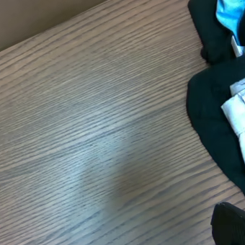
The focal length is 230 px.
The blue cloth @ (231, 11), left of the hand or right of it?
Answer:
right
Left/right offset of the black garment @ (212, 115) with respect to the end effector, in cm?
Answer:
right by 13.5 cm
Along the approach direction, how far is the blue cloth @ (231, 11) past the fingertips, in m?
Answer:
0.244 m
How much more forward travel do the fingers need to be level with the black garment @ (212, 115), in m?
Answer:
0.198 m
